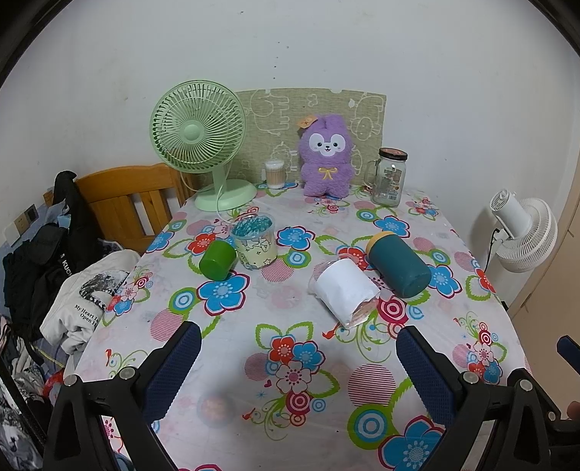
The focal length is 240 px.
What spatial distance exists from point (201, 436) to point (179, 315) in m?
0.18

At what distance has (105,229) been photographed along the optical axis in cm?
79.4

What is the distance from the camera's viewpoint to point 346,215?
1.730 ft

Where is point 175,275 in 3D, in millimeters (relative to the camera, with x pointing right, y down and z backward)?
(-207, 68, -382)

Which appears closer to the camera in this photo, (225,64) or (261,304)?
(261,304)

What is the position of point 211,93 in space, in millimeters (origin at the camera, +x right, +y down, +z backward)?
(-156, -287, -390)

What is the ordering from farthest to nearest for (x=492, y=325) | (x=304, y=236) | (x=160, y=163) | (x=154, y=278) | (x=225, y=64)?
1. (x=160, y=163)
2. (x=225, y=64)
3. (x=304, y=236)
4. (x=154, y=278)
5. (x=492, y=325)

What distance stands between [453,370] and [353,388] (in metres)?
0.20

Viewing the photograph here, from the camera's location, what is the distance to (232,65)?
0.51 meters

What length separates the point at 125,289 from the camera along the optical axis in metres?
0.35

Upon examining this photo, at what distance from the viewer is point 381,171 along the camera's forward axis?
52.4cm

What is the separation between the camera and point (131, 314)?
1.007ft

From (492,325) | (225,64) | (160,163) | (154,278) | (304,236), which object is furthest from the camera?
(160,163)

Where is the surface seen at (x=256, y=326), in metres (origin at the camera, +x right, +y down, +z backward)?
(-0.045, 0.121, -0.295)

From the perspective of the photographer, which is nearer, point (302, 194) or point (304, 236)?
point (304, 236)

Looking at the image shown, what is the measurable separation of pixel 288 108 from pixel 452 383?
0.66m

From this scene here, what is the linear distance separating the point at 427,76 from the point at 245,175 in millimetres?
631

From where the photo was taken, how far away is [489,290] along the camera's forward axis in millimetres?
309

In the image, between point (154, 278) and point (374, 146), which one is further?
point (374, 146)

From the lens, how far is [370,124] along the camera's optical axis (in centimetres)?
58.3

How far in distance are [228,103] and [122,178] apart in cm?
53.2

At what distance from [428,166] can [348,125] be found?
0.28 m

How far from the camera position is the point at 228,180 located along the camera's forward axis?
687mm
